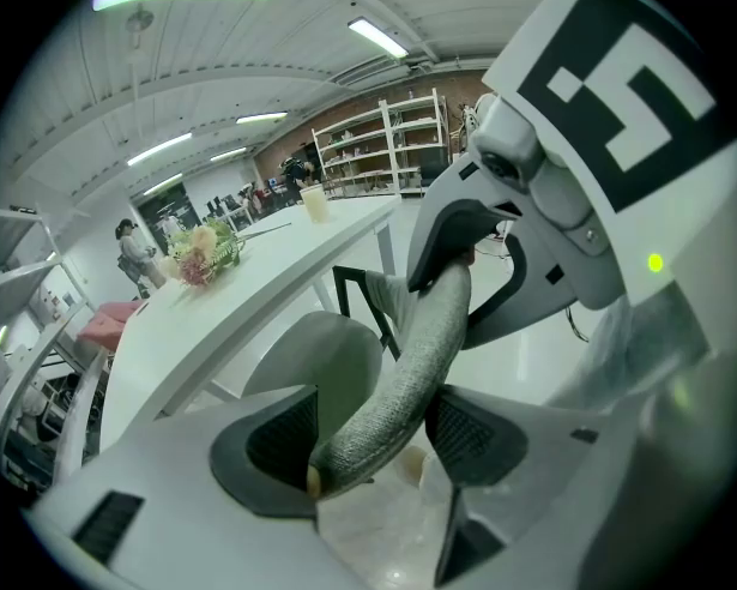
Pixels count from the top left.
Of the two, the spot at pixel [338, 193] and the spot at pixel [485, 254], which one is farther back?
The spot at pixel [338, 193].

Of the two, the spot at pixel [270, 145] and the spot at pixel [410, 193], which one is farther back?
The spot at pixel [270, 145].

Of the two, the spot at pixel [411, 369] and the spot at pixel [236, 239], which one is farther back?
The spot at pixel [236, 239].

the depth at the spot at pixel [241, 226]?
Around 4.02 m.

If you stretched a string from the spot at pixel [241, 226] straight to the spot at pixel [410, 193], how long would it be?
Around 4.28 m.

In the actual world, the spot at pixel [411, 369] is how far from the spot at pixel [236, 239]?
Around 0.39 m.

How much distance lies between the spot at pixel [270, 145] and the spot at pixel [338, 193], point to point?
Around 2.91 m.

